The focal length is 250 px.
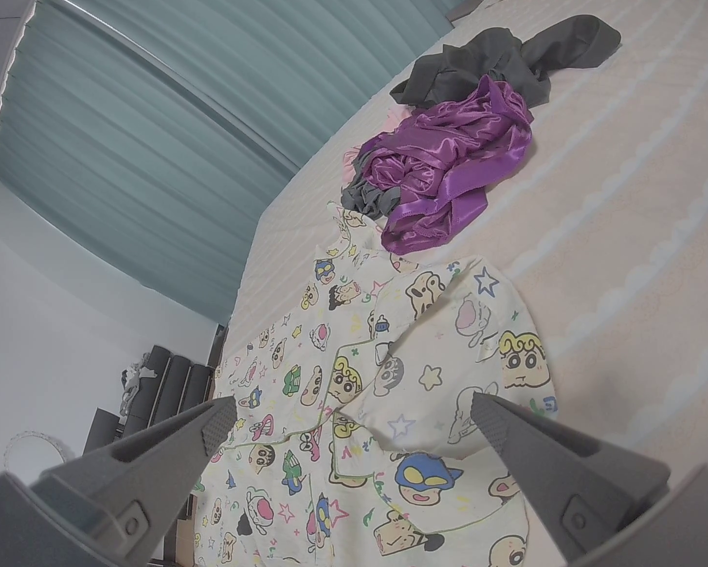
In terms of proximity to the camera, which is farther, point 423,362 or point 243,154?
point 243,154

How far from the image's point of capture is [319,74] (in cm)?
115.2

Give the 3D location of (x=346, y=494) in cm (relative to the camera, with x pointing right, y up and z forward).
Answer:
(-0.5, -17.9, 17.8)

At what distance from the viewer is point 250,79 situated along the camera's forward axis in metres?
1.099

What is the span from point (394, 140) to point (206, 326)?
7.759ft

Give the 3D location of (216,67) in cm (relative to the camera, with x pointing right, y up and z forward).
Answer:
(-76.1, 119.4, 100.7)

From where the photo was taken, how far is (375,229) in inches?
13.60

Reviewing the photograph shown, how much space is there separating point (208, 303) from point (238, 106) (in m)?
1.648

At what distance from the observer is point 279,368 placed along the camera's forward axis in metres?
0.389

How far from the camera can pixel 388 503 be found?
0.499ft

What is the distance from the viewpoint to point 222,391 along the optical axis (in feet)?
1.650

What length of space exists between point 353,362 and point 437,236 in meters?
0.168

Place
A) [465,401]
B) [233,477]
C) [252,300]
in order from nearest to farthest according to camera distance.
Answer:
[465,401] → [233,477] → [252,300]

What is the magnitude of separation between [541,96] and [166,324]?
2.524 meters

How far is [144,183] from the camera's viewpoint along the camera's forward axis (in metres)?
1.342

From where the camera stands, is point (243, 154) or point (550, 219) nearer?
point (550, 219)

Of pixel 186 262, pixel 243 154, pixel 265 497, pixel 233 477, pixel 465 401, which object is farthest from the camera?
pixel 186 262

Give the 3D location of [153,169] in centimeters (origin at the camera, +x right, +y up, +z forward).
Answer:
(-134.3, 75.2, 130.1)

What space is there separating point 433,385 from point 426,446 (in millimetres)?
50

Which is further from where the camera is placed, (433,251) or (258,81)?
(258,81)

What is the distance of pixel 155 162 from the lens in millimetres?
1279

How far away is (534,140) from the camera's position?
0.803 feet

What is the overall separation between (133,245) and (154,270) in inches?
10.90
